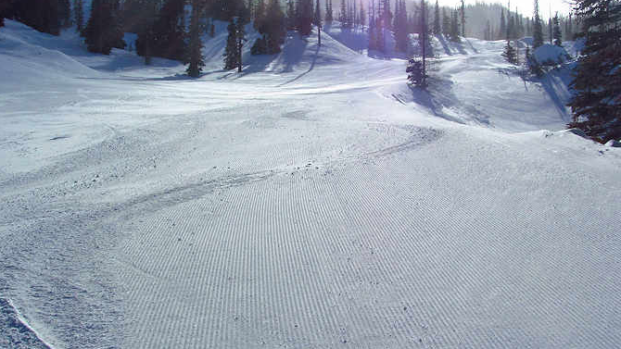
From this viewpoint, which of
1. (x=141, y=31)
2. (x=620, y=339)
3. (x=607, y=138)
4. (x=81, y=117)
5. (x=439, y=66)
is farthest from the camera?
(x=141, y=31)

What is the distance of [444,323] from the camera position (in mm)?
2502

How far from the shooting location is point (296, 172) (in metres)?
5.04

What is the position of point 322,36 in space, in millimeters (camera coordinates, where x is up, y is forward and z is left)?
(15073, 44547, -1239)

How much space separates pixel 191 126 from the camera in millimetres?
7983

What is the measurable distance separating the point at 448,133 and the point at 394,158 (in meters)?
1.62

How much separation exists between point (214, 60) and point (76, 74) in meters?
20.3

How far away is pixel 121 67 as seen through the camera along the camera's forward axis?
31292 mm

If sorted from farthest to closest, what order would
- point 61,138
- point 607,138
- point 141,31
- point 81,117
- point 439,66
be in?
1. point 141,31
2. point 439,66
3. point 607,138
4. point 81,117
5. point 61,138

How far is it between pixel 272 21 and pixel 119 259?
39693mm

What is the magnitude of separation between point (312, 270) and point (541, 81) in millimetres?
29011

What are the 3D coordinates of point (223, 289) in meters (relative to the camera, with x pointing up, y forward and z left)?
(-0.78, 2.77, 0.59)

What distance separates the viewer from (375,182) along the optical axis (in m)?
4.73

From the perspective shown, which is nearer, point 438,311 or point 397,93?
point 438,311

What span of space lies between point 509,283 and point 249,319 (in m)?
1.78

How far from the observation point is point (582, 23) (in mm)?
14713

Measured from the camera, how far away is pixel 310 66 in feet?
116

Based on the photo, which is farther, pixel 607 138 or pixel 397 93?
pixel 397 93

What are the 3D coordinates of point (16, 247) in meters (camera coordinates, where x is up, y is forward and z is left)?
(-0.57, 3.14, 2.31)

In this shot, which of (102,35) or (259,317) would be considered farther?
(102,35)

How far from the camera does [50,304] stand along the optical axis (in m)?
2.50

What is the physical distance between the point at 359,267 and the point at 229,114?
278 inches

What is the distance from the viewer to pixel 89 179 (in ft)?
16.5
